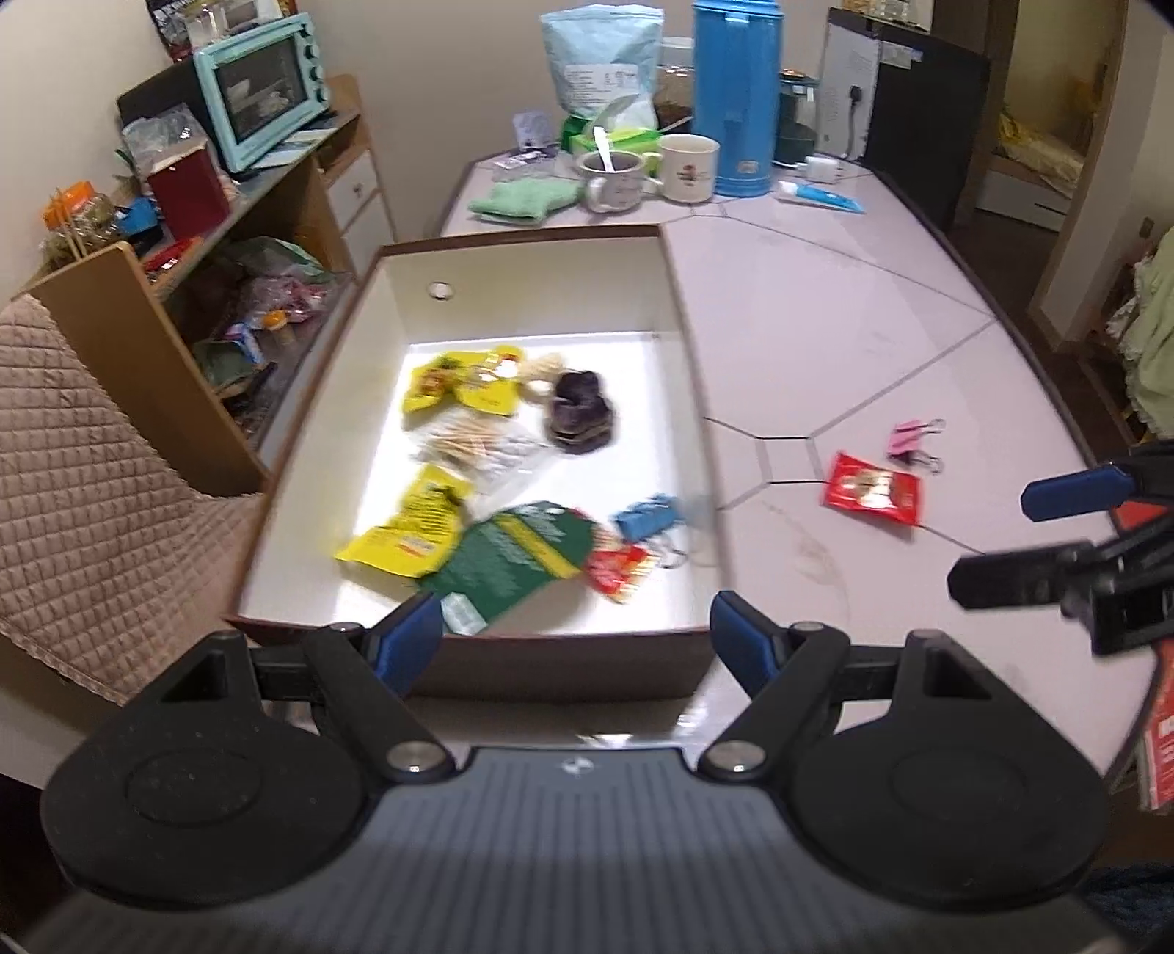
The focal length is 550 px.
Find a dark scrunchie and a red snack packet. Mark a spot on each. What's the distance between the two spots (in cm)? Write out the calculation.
Dark scrunchie: at (579, 417), depth ≈ 40.5 cm
Red snack packet: at (873, 489), depth ≈ 37.0 cm
Gap in the image plane ≈ 22.9 cm
Depth gap = 40.5 - 37.0 = 3.5 cm
Straight-line distance = √(gap in the image plane² + depth gap²) = √(22.9² + 3.5²) = 23.2 cm
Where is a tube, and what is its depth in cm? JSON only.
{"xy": [818, 198], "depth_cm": 67.3}
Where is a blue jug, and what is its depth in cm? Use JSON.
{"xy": [731, 96], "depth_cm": 58.2}
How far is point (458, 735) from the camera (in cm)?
29.6
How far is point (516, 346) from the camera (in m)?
0.503
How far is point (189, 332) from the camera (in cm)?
97.3
